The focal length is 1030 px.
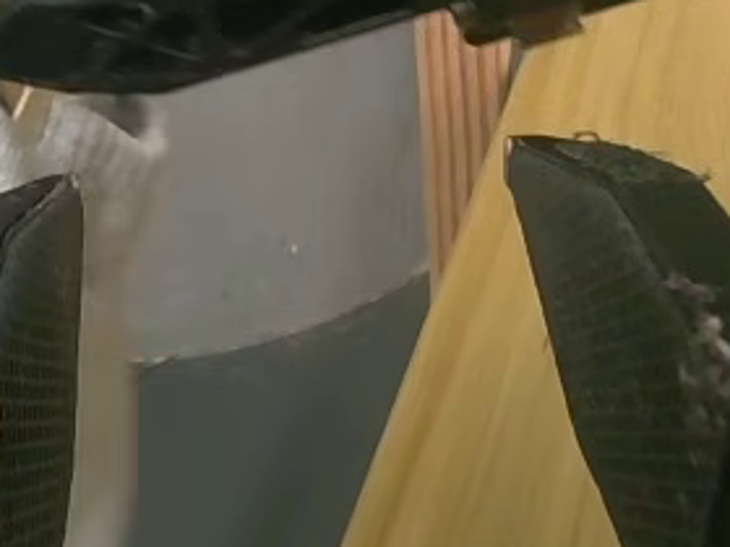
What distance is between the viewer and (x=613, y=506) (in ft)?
0.294

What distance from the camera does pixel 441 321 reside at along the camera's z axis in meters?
0.381

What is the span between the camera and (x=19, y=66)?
13.1 centimetres

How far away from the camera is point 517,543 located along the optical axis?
0.323 meters

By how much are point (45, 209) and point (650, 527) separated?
0.055 meters

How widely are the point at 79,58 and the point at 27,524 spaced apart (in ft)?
0.236

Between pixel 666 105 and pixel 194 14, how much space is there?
36.5 cm

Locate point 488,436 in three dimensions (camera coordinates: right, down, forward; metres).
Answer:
(0.039, 0.051, 0.347)

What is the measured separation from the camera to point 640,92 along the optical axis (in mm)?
460

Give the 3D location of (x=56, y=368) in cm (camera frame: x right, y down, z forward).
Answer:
(-2.6, 0.8, 8.5)

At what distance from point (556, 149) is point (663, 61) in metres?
0.399

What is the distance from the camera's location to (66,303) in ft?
0.304

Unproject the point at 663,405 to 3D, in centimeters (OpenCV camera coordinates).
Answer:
(2.1, 0.9, 7.8)

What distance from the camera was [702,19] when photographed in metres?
0.495

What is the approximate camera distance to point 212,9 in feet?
0.399

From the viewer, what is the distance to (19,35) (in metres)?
0.126
